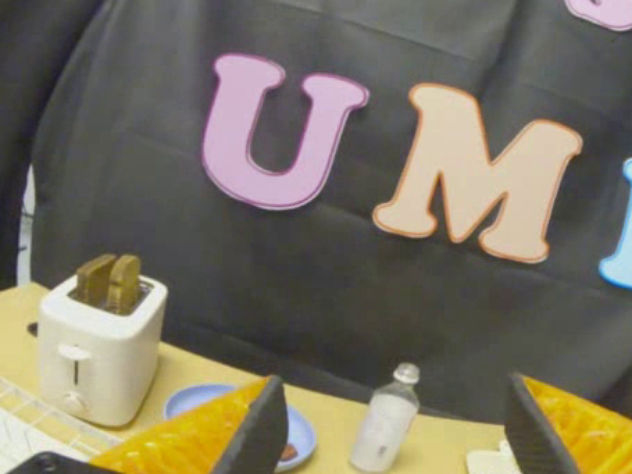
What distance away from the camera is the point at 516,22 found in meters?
0.766

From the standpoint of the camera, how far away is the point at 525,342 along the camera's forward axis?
80.1 centimetres

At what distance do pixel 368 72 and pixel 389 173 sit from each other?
0.750 feet

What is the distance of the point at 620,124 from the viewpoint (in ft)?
2.458

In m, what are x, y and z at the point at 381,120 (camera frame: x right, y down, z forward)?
(0.118, -0.250, 0.820)

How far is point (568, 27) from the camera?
74.6 cm

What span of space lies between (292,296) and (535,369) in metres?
0.509

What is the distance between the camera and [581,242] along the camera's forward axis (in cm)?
77.5

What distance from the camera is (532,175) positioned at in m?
0.783

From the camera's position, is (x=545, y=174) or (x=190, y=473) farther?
(x=545, y=174)

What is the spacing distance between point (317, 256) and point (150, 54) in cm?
61.0

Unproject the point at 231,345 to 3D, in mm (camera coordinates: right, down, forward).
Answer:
(-179, 253, 901)

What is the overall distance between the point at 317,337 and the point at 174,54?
0.723 m

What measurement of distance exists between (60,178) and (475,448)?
1048 millimetres

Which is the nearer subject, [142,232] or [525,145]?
[525,145]

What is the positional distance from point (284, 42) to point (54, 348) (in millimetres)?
741

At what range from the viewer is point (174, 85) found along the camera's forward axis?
868 millimetres

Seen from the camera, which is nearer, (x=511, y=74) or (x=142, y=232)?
(x=511, y=74)

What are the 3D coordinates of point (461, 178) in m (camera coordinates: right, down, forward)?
(0.268, -0.123, 0.804)

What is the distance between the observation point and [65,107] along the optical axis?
36.04 inches

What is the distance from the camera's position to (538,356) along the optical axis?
2.611ft
